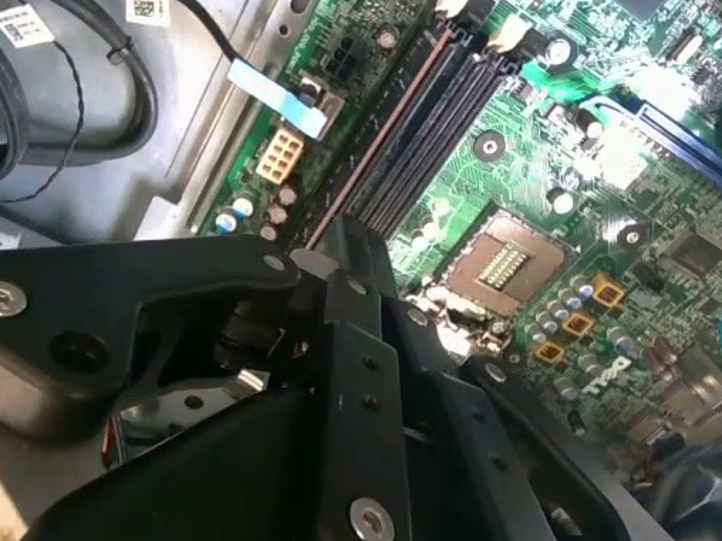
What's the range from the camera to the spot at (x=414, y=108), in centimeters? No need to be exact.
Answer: 20 cm.
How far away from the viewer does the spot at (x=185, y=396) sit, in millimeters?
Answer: It's roughly 287 mm from the lens.
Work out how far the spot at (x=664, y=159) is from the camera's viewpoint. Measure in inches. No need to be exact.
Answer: It's roughly 9 in from the lens.
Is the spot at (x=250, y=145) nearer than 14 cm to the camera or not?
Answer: no
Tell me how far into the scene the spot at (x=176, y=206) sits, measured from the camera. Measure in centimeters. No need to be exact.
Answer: 23 cm from the camera.
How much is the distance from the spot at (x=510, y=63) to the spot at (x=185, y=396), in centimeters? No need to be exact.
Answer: About 22 cm, straight-line.
